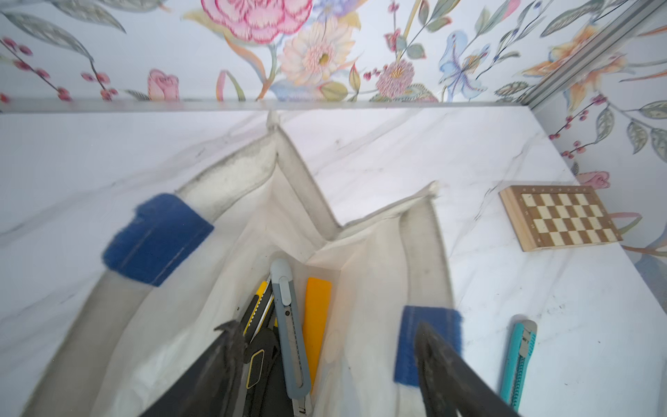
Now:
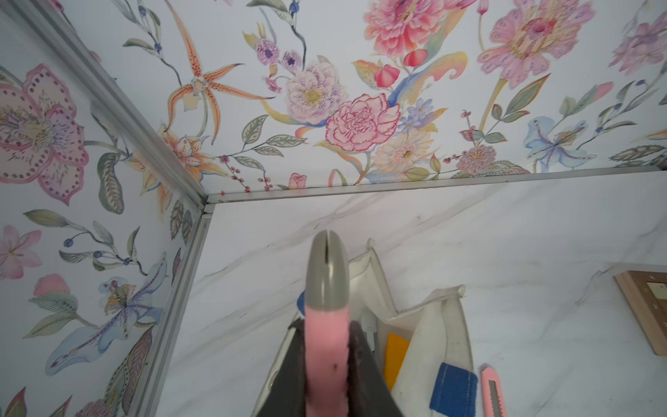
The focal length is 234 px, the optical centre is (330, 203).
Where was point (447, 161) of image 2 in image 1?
[367, 76]
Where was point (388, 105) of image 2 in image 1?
out of view
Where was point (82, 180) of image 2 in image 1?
out of view
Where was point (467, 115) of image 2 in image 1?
[394, 9]
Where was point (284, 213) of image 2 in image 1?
[142, 134]
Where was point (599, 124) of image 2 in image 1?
[498, 51]
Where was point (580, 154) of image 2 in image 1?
[477, 84]
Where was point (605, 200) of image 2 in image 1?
[492, 128]
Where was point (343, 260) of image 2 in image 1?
moved
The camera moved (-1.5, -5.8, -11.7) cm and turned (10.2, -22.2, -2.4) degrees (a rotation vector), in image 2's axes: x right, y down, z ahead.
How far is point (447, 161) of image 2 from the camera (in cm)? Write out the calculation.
Same point in image 1: (367, 76)
Lens distortion: small, but non-square pixels can throw off triangulation
Depth by eye ≈ 57.2 cm
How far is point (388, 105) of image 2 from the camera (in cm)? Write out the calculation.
Same point in image 1: out of view, so can't triangulate
Depth by eye ≈ 45.9 cm
